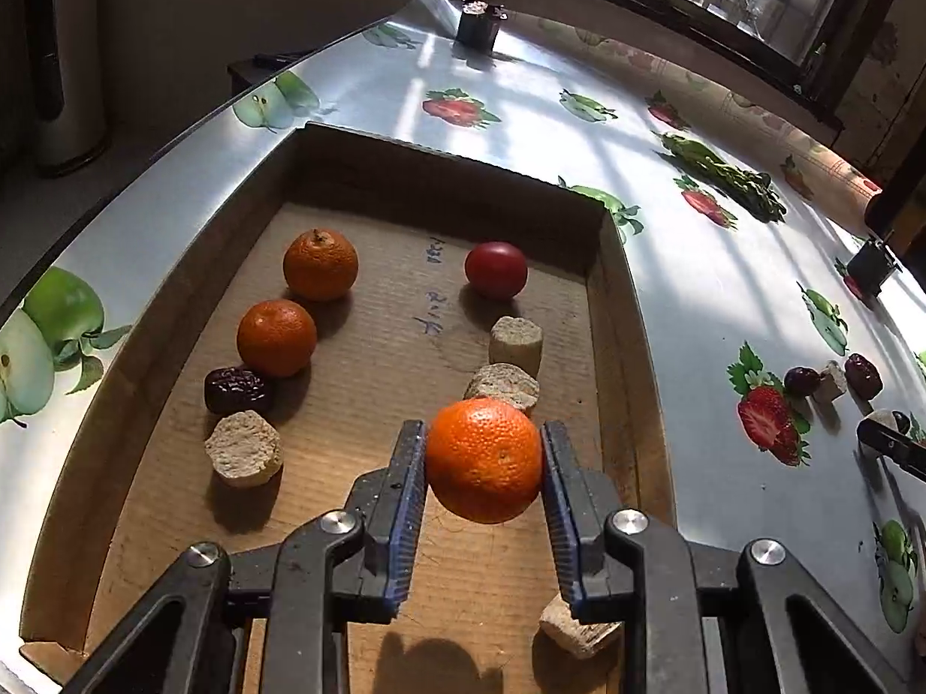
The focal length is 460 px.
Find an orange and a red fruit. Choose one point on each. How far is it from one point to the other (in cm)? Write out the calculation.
Orange: pixel (484, 458), depth ≈ 10.3 cm
Red fruit: pixel (496, 269), depth ≈ 23.1 cm
Offset in the image plane ≈ 5.5 cm
Depth offset = 23.1 - 10.3 = 12.8 cm
Distance = √(offset in the image plane² + depth offset²) = √(5.5² + 12.8²) = 13.9 cm
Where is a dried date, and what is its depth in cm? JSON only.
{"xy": [237, 391], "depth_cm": 15.4}
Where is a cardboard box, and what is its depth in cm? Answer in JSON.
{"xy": [605, 287], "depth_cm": 25.7}
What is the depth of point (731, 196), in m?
0.474
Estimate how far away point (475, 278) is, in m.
0.234
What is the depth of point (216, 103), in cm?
134.1
